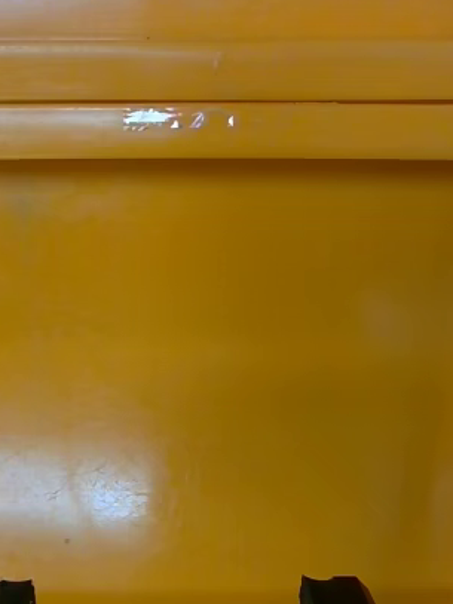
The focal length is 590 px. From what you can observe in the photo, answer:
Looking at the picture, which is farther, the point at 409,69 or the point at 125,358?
the point at 125,358

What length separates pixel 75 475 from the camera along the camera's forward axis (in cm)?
27.1

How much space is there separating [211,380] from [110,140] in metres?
0.129

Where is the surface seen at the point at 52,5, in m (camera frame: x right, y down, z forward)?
(-0.063, -0.107, 0.208)

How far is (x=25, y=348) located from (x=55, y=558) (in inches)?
4.62

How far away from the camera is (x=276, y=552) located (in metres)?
0.296

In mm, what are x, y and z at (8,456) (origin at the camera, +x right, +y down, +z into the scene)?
(-103, 73, 264)

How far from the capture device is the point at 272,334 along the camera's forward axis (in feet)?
0.842

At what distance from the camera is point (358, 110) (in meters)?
0.168

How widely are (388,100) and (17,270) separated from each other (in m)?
0.154

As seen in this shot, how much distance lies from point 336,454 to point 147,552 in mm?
107

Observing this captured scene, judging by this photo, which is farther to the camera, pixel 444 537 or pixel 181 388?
pixel 444 537

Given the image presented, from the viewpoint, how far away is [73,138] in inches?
6.46

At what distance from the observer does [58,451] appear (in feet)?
0.872

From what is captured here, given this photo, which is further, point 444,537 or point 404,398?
point 444,537

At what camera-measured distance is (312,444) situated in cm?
27.7

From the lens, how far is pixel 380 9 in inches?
8.68

